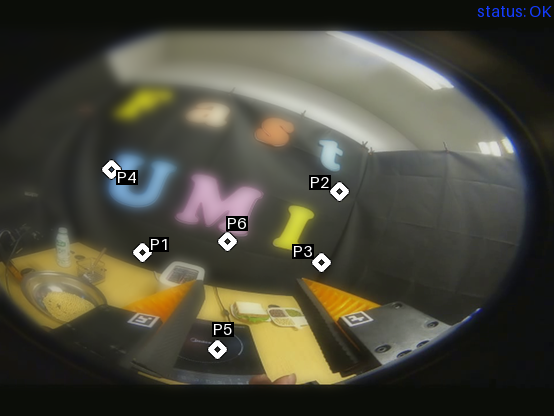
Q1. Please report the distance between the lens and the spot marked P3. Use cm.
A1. The camera is 100.7 centimetres from the spot marked P3.

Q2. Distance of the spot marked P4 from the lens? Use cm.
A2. It's 55.9 centimetres away.

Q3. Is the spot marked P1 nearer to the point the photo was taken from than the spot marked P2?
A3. Yes.

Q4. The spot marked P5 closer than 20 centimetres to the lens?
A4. No.

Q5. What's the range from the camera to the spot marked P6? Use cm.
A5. Roughly 79.2 centimetres.

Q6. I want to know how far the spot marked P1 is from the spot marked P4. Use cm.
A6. I'd say 55.0 centimetres.

